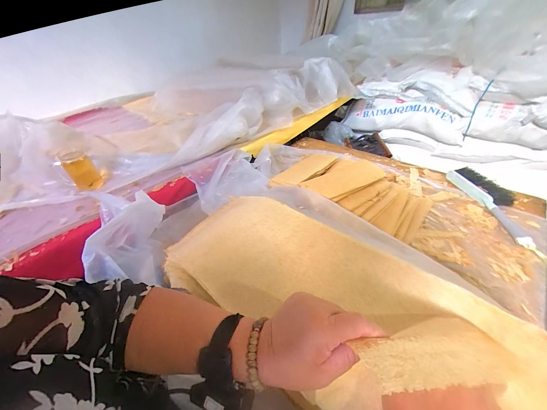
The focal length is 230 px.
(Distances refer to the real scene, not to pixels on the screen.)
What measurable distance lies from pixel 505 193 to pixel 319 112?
33.03 inches

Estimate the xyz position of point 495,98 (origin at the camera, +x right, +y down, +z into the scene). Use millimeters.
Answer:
(1122, -538, 1174)

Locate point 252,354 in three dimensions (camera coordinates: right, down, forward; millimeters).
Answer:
(-22, 156, 242)

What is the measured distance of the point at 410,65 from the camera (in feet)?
4.308

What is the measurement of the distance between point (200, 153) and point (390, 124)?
4.160 ft

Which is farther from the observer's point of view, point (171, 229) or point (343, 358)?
point (171, 229)

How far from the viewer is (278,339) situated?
0.774ft

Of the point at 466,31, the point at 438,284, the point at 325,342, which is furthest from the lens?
the point at 466,31

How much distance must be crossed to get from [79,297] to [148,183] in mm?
593

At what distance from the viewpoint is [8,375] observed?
0.539ft

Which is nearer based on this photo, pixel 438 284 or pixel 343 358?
pixel 343 358

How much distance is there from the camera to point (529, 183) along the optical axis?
49.72 inches

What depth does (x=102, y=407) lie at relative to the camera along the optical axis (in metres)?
0.200

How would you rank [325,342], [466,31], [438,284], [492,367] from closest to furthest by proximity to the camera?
1. [325,342]
2. [492,367]
3. [438,284]
4. [466,31]

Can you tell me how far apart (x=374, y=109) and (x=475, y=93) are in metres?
0.504

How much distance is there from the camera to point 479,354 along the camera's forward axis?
10.07 inches

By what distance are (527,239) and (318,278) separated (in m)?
0.637

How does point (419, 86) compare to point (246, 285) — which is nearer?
point (246, 285)

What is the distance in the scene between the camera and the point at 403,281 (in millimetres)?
383

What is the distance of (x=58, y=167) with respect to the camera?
72.9cm

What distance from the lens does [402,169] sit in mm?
959

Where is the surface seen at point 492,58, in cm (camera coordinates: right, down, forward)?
(101.1, -67.7, 107.6)

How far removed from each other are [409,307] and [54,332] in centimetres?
44.2
